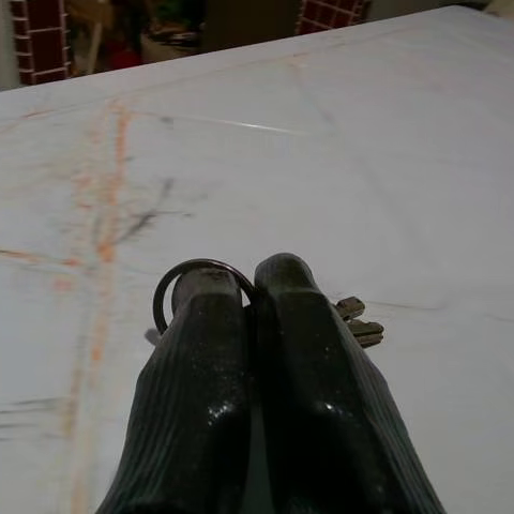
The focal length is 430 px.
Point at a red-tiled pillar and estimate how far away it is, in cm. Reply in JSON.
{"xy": [40, 27], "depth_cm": 52.5}
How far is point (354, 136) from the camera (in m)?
0.226
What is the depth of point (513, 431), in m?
0.106
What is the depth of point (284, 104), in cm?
24.6
